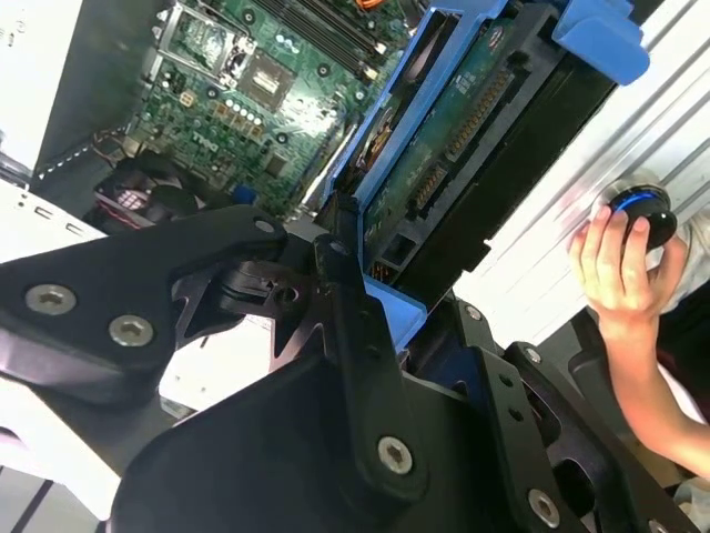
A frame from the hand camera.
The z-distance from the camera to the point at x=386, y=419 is 6.8 centimetres.
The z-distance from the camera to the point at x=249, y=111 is 41.0 centimetres.
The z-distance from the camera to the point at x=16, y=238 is 31.6 centimetres.
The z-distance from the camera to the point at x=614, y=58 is 8.9 centimetres.
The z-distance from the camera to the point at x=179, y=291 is 8.9 centimetres.
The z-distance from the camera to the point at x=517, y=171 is 10.5 centimetres.
